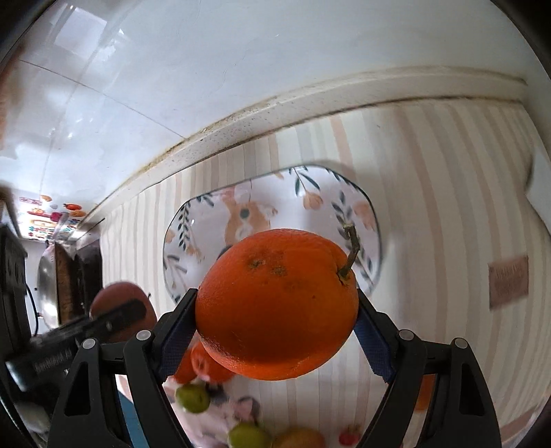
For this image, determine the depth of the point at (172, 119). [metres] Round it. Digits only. 0.23
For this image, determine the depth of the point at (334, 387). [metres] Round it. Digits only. 0.19
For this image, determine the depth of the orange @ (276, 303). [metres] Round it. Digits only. 0.08
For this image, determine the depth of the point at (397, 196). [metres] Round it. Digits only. 0.19
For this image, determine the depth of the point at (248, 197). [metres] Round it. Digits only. 0.24
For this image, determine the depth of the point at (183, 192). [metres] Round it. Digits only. 0.32
